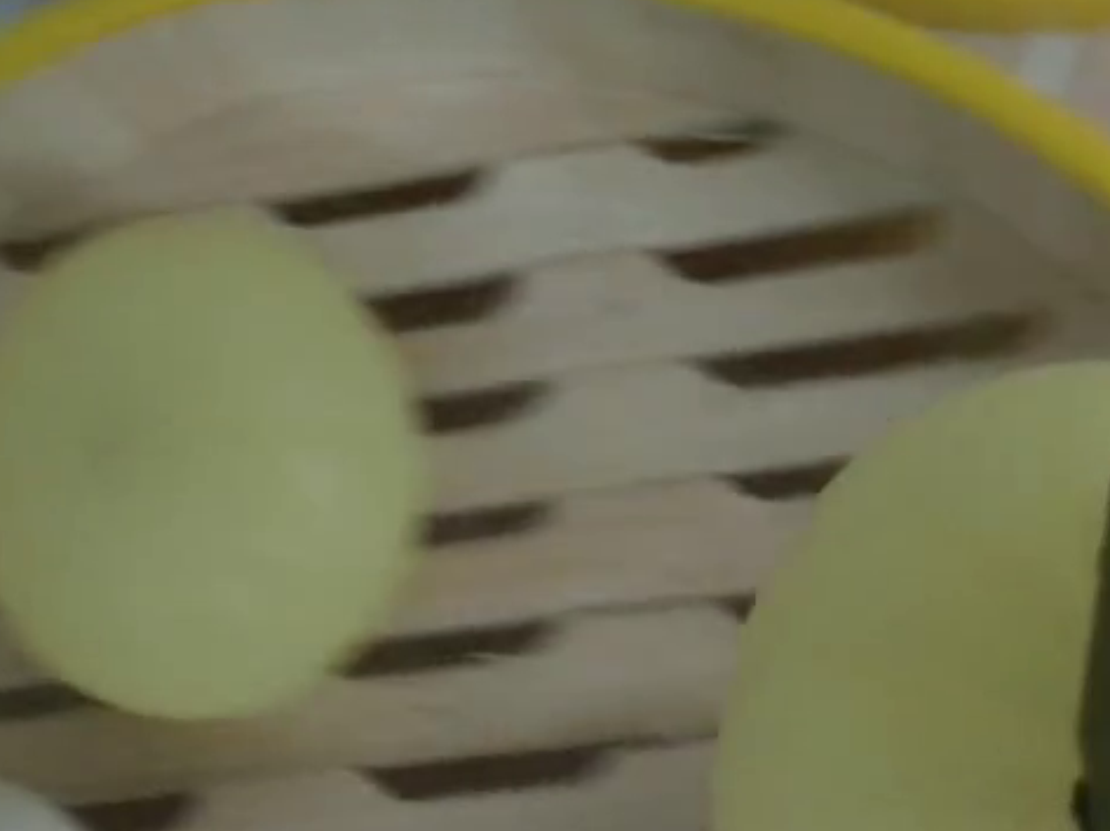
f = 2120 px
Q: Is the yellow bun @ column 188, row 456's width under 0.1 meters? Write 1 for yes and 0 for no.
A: 1
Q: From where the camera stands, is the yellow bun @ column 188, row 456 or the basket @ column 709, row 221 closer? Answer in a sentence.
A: Out of the yellow bun @ column 188, row 456 and the basket @ column 709, row 221, closest to the camera is the yellow bun.
